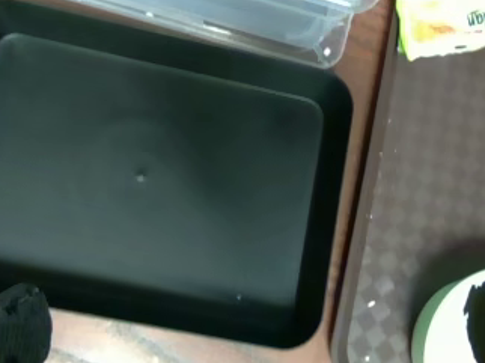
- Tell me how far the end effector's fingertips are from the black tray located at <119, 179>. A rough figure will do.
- 10 inches
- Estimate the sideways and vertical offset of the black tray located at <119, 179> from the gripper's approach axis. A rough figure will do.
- 4 inches left and 4 inches down
